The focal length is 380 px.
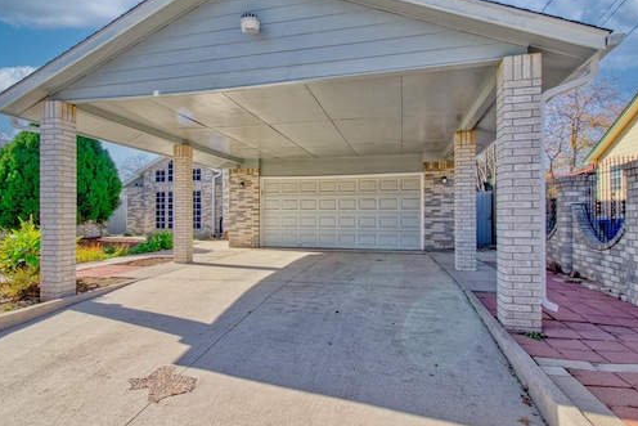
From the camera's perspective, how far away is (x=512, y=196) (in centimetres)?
413

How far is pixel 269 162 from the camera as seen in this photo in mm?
12390

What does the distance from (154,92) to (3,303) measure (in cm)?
359

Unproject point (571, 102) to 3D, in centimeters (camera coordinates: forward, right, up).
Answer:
(2051, 1261, 563)

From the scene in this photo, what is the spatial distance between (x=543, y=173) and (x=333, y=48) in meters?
2.60

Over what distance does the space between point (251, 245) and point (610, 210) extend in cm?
904

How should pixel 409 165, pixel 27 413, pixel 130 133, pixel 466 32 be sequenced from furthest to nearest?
pixel 409 165 > pixel 130 133 > pixel 466 32 > pixel 27 413

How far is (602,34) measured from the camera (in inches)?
150

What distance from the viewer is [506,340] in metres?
3.85

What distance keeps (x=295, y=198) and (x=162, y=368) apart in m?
9.26

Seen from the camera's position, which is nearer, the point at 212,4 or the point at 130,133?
the point at 212,4

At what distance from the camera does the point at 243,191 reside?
12509 mm

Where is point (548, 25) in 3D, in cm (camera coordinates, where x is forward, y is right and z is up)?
(385, 218, 181)

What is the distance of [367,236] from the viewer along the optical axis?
11.9m

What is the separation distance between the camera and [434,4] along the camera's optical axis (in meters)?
3.97

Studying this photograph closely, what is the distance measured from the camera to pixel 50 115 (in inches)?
205

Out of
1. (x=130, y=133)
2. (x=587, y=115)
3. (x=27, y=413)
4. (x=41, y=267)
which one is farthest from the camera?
(x=587, y=115)

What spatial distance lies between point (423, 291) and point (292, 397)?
11.9 feet

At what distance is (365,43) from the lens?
4.38 m

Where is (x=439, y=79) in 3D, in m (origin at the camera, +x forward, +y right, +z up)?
(4.92, 1.49, 1.69)

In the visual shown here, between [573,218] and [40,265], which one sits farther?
[573,218]

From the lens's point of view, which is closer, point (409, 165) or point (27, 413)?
point (27, 413)

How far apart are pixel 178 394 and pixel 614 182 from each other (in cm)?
723
